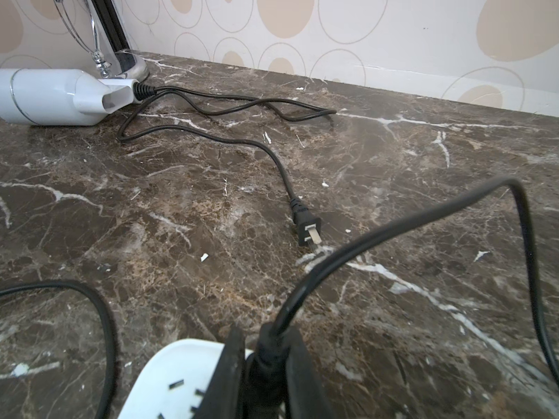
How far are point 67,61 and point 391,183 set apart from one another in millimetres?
702

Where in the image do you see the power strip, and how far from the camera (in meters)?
[166, 380], 0.114 meters

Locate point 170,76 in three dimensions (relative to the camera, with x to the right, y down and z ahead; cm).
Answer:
(-20.7, -23.5, 42.9)

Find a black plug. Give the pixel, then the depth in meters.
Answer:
[262,357], 0.074 meters

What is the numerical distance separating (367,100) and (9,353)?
0.453 metres

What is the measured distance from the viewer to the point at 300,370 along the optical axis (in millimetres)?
64

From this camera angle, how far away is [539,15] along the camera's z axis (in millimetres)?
313

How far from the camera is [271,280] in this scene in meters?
0.180

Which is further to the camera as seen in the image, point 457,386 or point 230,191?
point 230,191

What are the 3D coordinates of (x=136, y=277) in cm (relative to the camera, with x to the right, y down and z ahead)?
(-11.4, 5.0, 17.8)

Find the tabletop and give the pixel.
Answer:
(184, 203)

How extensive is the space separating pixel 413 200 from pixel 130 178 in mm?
296

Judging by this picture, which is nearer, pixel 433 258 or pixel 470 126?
pixel 433 258

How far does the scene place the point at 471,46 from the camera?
35.3 centimetres

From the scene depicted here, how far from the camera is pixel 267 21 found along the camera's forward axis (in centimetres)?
42.8

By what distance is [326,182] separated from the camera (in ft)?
0.820

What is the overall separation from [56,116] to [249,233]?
30.7 centimetres

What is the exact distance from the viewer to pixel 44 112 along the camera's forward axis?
0.922ft

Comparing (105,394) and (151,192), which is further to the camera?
(151,192)

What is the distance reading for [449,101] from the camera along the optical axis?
0.362m
